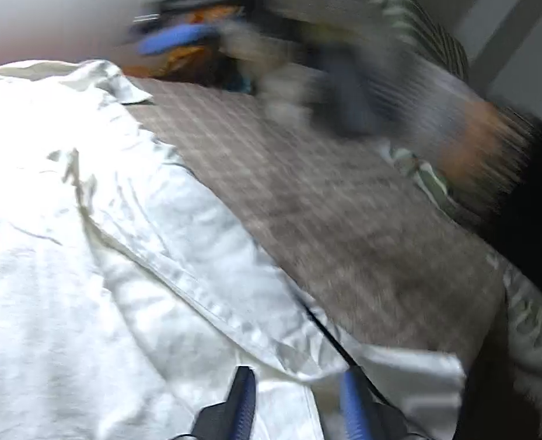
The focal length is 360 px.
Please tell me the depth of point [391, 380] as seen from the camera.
0.220 meters
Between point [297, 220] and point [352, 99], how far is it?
0.185 meters
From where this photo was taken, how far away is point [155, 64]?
0.550 meters
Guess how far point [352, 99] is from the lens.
0.193 meters
